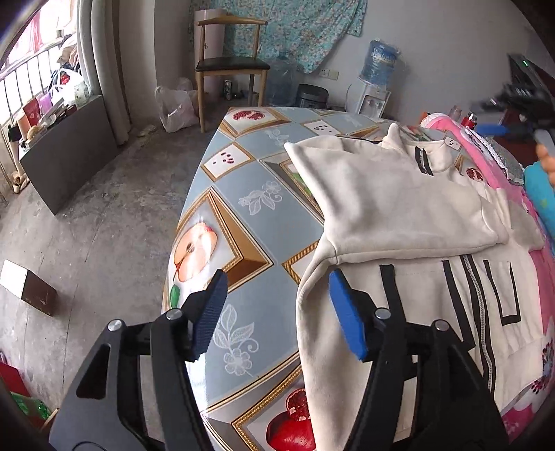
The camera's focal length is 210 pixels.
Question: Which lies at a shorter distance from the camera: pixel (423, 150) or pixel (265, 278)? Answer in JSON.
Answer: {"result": "pixel (265, 278)"}

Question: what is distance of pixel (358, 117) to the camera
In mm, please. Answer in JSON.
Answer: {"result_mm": 459}

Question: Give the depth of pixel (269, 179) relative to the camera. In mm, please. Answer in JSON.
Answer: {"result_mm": 268}

